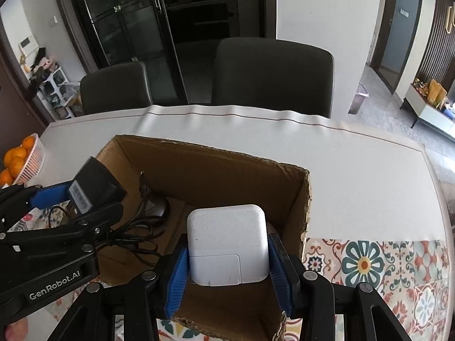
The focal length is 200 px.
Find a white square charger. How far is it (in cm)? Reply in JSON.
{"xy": [228, 242], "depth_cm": 10.0}
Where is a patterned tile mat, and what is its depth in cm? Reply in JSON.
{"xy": [384, 265], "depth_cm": 23.8}
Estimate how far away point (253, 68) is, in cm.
51.0
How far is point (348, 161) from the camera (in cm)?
34.9
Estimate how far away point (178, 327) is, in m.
0.23
